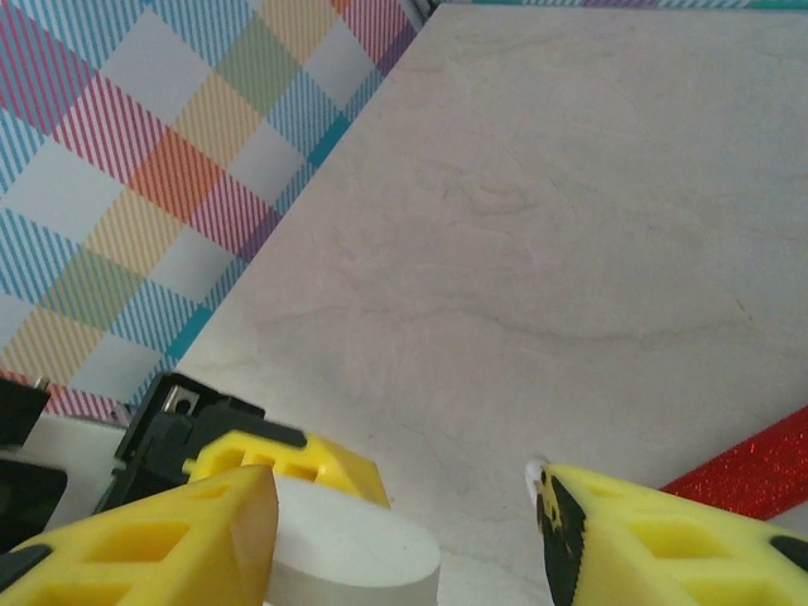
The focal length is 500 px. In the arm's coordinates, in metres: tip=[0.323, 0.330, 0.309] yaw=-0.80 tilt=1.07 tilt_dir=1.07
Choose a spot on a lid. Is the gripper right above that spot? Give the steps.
Lid: pixel (347, 556)
Where the gripper would land: (625, 562)
Offset right in the image ≈ -0.010 m
Offset up in the image ≈ -0.011 m
Image right, in the arm's axes = (cos(yaw), sin(yaw)) = (cos(-0.80), sin(-0.80)) = (0.697, -0.717)
Image up, in the arm's axes = (-sin(yaw), cos(yaw)) = (0.717, 0.697)
Move = offset right × image right + offset up × image up = -0.010 × (0.697, -0.717) + (-0.011) × (0.717, 0.697) = (-0.015, 0.000) m
Goal = tip + move = (0.323, 0.330) + (-0.015, 0.000) = (0.308, 0.330) m
Distance to move = √((-0.015)² + 0.000²) = 0.015 m
Lined up (within 0.02 m)? 0.015 < 0.02, so yes
